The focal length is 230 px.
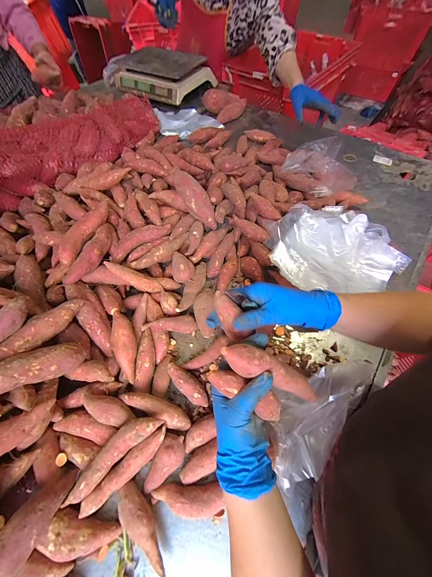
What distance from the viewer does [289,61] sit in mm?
751

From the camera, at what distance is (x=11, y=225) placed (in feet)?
1.86

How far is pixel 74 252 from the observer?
0.49 metres

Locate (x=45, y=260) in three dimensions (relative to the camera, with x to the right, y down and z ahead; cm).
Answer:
(-39.7, -6.4, 54.1)

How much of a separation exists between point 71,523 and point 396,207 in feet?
3.36

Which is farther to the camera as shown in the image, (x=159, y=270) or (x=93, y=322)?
(x=159, y=270)

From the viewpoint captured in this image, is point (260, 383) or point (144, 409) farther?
point (144, 409)

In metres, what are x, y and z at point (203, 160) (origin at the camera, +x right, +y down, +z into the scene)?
(-0.037, -0.373, 0.677)

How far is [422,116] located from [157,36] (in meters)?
1.77

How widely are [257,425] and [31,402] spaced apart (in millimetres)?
343

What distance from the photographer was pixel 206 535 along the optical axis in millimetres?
375

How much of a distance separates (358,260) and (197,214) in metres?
0.41

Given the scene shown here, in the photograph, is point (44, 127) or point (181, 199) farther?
point (44, 127)

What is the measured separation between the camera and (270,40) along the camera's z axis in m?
0.76

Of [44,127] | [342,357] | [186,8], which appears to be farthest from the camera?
[186,8]

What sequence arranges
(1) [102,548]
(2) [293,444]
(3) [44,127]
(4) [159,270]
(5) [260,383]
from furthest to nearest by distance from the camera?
1. (3) [44,127]
2. (4) [159,270]
3. (1) [102,548]
4. (2) [293,444]
5. (5) [260,383]

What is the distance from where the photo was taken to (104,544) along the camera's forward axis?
0.34 m

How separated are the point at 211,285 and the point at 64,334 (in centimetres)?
32.8

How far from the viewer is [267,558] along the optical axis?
0.22m

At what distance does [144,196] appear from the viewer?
59.2 centimetres

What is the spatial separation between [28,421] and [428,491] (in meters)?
0.47

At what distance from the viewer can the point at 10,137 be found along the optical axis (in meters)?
0.63

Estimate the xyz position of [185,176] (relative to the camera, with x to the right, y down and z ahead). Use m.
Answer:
(-0.074, -0.270, 0.564)
